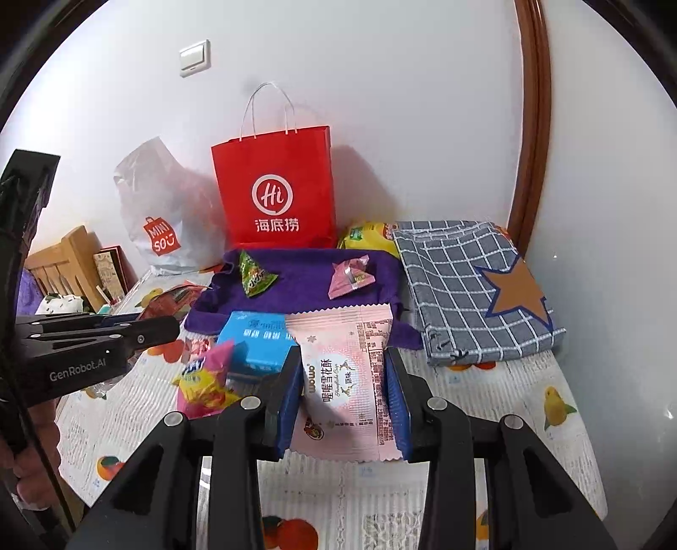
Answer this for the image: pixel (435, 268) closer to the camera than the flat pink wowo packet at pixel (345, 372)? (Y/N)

N.

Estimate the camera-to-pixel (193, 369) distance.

23.7 cm.

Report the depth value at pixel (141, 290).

49.2 cm.

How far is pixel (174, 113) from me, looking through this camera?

43.9 cm.

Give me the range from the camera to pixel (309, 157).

41.5 cm.

